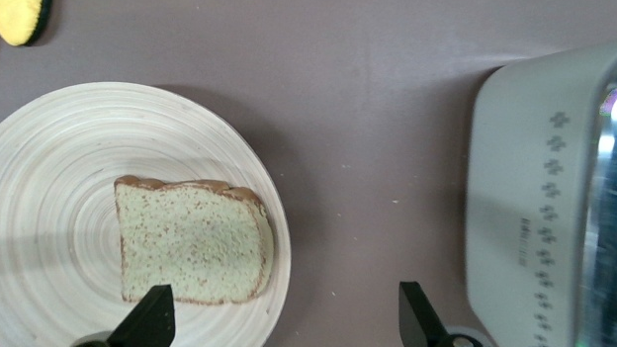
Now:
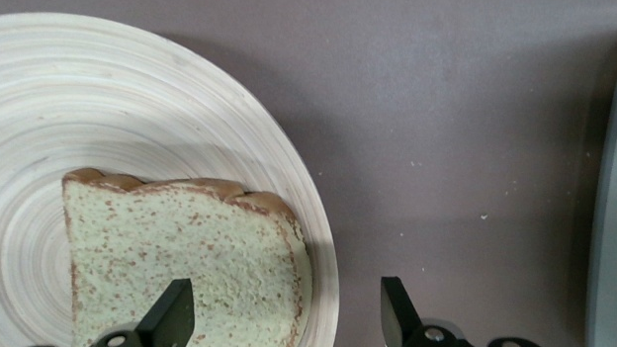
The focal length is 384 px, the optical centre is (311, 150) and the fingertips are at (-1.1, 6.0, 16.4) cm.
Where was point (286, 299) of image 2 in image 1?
[256, 253]
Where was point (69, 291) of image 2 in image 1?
[119, 255]
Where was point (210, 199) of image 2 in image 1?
[207, 192]
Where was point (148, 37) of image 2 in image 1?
[166, 93]
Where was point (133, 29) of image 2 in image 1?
[157, 89]
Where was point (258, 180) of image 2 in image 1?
[237, 179]
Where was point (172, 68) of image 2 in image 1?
[181, 112]
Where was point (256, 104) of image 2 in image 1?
[233, 132]
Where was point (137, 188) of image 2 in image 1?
[162, 187]
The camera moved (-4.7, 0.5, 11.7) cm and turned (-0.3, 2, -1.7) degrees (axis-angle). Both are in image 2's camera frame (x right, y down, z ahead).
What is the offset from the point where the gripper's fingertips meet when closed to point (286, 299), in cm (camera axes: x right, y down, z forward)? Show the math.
Match in image 1: (256, 253)
Lens distortion: small
Corrected for the turn = (256, 253) rotated by (0.3, -2, 1.7) degrees = (239, 250)
Parallax in y = 250 - 299 = -49 px
Pixels from centre = 250 - 150 = 100 px
Depth = (focal length * move down - pixels from centre * move ahead) / parallax = (384 * 0.5 - 100 * 11.7) / (-49) = (192 - 1170) / (-49) = -978 / (-49) = 20.0 cm
Right of the camera = (x - centre x) * depth / focal length = (286 - 311) * 20.0 / 384 = -1.3 cm
Down from the camera = (y - centre y) * depth / focal length = (299 - 150) * 20.0 / 384 = 7.8 cm
Offset = (right, down, depth) - fingertips = (-1.3, 7.8, 20.0) - (-1.1, 6.0, 16.4) = (-0.2, 1.8, 3.6) cm
If I closed now, would that point be between the fingertips? no
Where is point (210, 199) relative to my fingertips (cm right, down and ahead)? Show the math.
Match in image 1: (207, 192)
Lens distortion: small
Corrected for the turn = (207, 192) rotated by (0.3, -2, 1.7) degrees = (191, 187)
Parallax in x = 191 - 210 = -19 px
Pixels from centre = 191 - 311 = -120 px
Depth = (focal length * move right - pixels from centre * move ahead) / parallax = (384 * (-4.7) - (-120) * 11.7) / (-19) = (-1804.8 - (-1404)) / (-19) = -400.8 / (-19) = 21.1 cm
Right of the camera = (x - centre x) * depth / focal length = (210 - 311) * 21.1 / 384 = -5.5 cm
Down from the camera = (y - centre y) * depth / focal length = (199 - 150) * 21.1 / 384 = 2.7 cm
Offset = (right, down, depth) - fingertips = (-5.5, 2.7, 21.1) - (-1.1, 6.0, 16.4) = (-4.4, -3.3, 4.7) cm
If I closed now, would that point be between the fingertips? no
